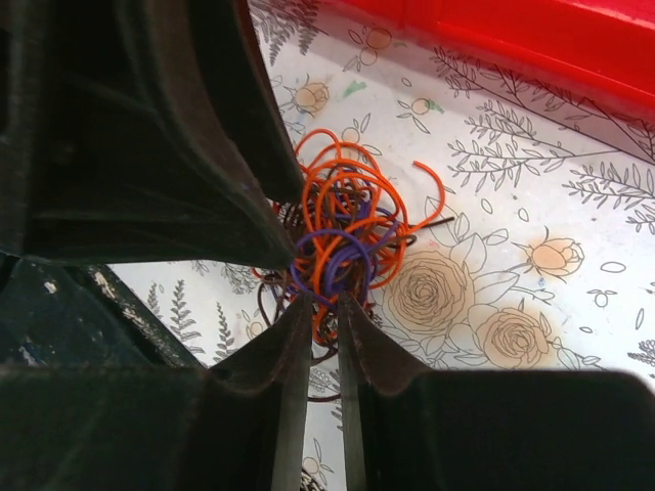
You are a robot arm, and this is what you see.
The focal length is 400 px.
how far do the fingers have to go forward to get to the red tray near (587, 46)
Use cm. Return JSON.
Answer: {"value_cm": 5.8}
Can you confirm the jaws are lined up with the red tray to within 5 cm? Return JSON.
Answer: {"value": false}
